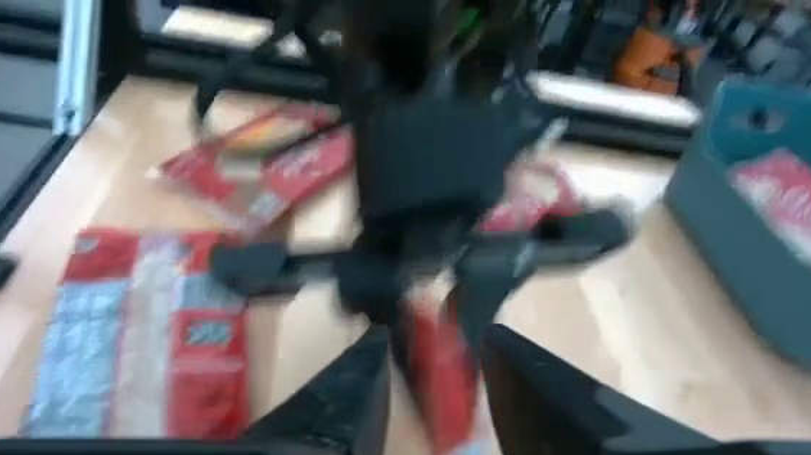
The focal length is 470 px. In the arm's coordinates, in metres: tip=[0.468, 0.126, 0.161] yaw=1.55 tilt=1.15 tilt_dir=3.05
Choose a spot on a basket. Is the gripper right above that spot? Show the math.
Basket: pixel (778, 247)
Going straight down, the gripper lands: below the image
Offset right in the image ≈ 0.304 m
Offset up in the image ≈ 0.191 m
Image right, in the arm's axes = (cos(yaw), sin(yaw)) = (cos(1.55), sin(1.55)) = (0.021, 1.000)
Image up, in the arm's axes = (-sin(yaw), cos(yaw)) = (-1.000, 0.021)
Move = offset right × image right + offset up × image up = 0.304 × (0.021, 1.000) + 0.191 × (-1.000, 0.021) = (-0.185, 0.308) m
Goal = tip + move = (0.468, 0.126) + (-0.185, 0.308) = (0.283, 0.434) m
Length of the move = √((-0.185)² + 0.308²) = 0.359 m
Lined up (within 0.02 m)? 0.359 ≥ 0.02, so no
